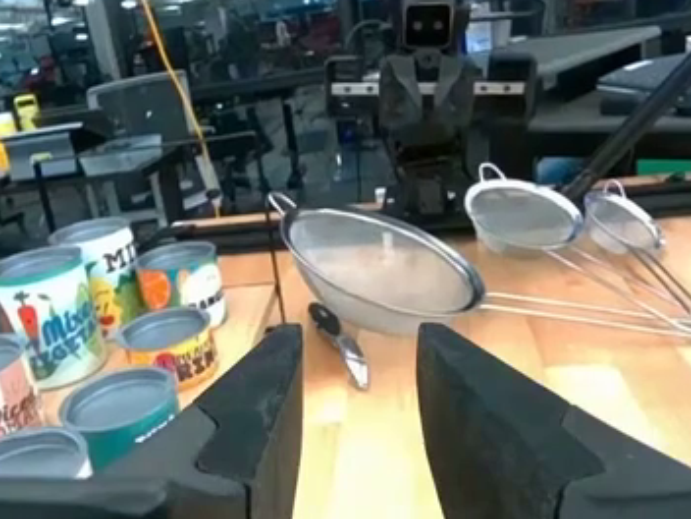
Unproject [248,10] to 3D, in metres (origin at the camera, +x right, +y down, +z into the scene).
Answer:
(-0.509, -1.296, 3.236)

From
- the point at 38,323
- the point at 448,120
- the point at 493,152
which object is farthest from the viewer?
the point at 493,152

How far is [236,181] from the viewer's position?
140.62 inches

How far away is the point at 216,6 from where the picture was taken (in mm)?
3216

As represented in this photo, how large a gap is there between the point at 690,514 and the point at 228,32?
349.7 cm

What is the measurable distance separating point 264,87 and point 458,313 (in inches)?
120.57

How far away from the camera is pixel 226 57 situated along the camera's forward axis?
129.81 inches

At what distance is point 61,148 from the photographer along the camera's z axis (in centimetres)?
196.7

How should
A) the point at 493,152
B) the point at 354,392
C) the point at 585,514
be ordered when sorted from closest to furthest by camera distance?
1. the point at 585,514
2. the point at 354,392
3. the point at 493,152

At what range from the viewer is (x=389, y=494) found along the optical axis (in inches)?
14.33

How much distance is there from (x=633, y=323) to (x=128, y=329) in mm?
382

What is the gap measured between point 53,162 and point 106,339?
5.579ft

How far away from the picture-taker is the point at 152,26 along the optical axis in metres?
2.996

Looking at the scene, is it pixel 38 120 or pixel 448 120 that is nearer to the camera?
pixel 448 120

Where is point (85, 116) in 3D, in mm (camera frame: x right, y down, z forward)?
(-914, -499, 2148)

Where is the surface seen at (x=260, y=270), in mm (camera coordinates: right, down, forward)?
(-100, 12, 730)

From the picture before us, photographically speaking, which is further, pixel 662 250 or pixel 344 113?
pixel 662 250

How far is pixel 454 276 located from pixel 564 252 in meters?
0.154

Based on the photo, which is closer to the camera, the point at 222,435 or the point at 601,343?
the point at 222,435

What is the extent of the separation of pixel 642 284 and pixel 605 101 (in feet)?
1.678

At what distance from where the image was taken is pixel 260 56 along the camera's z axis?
3.312 m

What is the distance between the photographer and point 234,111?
136.04 inches

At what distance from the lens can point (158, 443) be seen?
65 millimetres
